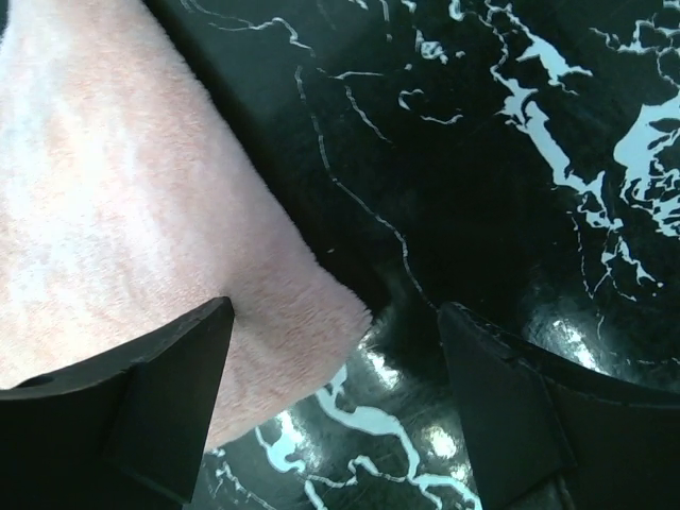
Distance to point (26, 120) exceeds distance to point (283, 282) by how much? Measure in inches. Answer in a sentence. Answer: Point (26, 120) is 1.0 inches farther back.
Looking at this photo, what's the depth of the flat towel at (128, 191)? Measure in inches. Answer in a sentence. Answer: It's 6.2 inches away.
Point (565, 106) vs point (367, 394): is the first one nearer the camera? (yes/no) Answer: Yes.
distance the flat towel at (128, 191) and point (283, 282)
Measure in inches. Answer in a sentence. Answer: It's about 2.8 inches.
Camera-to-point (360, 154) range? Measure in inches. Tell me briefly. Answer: 6.1 inches.
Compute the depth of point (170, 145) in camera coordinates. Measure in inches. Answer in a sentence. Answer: I'd estimate 5.9 inches.
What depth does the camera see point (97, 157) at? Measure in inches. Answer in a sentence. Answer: It's 6.3 inches away.
